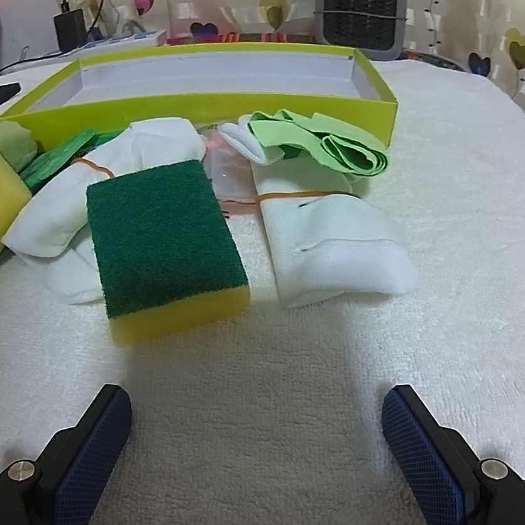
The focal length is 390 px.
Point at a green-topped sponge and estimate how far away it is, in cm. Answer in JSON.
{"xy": [170, 266], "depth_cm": 11.7}
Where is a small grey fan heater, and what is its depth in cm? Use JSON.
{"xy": [358, 2], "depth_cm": 37.4}
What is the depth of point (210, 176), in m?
0.168
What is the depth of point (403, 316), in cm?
14.0
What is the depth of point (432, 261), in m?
0.159
